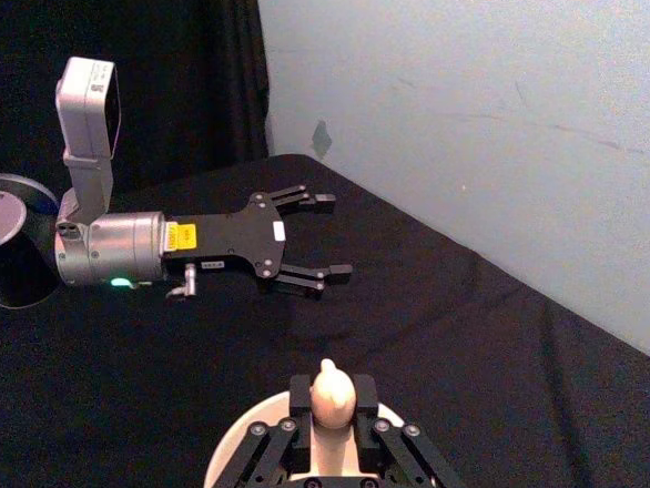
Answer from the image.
**From where this photo was taken, how far away is pixel <149, 423>? Roughly is fine.**
~35 centimeters

**At what distance from the camera does pixel <329, 287> appear? Roughly is fine.**
~50 centimeters

**the depth at pixel <477, 434>? Roughly is fine.**
~34 centimeters

**Distance of pixel <293, 302> from camera < 20 centimeters? (Y/N)**
N

**Work out how far pixel <447, 384> is from the camera's viewpoint. Roughly is fine.**
~38 centimeters

